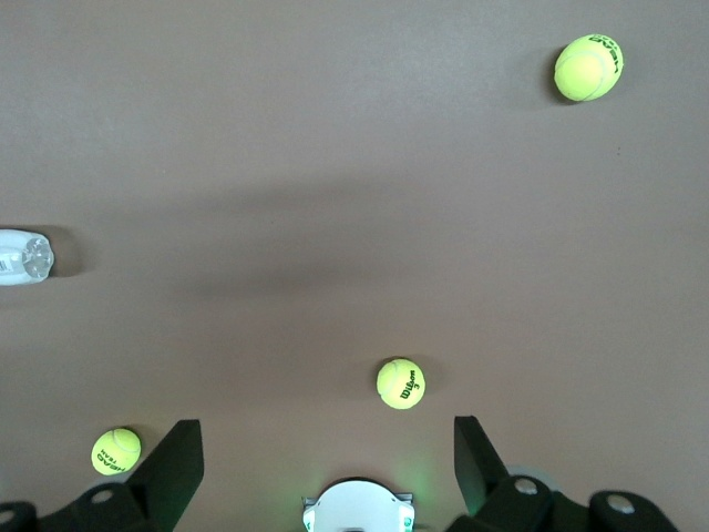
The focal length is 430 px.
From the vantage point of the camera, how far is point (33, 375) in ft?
2.181

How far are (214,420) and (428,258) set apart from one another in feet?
1.396

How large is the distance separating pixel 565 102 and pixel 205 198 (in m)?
0.465

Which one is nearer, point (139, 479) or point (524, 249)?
point (139, 479)

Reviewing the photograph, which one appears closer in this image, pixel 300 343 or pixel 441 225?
pixel 441 225

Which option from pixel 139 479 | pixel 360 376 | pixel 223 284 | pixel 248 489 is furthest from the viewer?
pixel 248 489

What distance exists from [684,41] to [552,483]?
654 millimetres

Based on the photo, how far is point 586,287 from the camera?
588mm

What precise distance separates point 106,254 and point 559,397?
2.277ft

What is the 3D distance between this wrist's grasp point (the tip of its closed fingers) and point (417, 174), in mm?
429

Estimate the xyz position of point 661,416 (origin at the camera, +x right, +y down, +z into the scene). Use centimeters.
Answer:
(46.8, 22.8, 65.2)

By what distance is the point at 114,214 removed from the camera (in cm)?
57.4

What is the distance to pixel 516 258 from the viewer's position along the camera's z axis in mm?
578

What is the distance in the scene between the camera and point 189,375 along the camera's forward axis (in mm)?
654

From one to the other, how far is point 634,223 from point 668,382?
0.263 m

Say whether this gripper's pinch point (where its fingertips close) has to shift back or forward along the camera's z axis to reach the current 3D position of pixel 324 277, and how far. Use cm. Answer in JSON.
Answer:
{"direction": "forward", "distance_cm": 43.1}

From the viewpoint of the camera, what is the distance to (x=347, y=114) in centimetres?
52.3

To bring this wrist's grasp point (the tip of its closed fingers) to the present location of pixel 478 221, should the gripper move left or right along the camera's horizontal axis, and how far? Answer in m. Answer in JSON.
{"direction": "right", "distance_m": 0.169}

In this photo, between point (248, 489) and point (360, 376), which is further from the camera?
point (248, 489)

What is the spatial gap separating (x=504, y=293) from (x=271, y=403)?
1.274ft

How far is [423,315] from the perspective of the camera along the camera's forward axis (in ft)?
1.998

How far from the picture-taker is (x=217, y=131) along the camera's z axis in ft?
1.752

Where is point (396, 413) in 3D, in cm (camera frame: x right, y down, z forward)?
(6.1, 22.8, 66.7)

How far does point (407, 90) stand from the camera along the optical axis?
0.512 metres

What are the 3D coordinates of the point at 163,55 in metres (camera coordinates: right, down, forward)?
(-0.231, -0.253, 0.507)

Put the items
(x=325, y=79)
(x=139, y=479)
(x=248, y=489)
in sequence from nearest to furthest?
(x=139, y=479) → (x=325, y=79) → (x=248, y=489)

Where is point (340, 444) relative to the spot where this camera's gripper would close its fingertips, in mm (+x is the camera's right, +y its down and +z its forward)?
(-16, 227, 527)
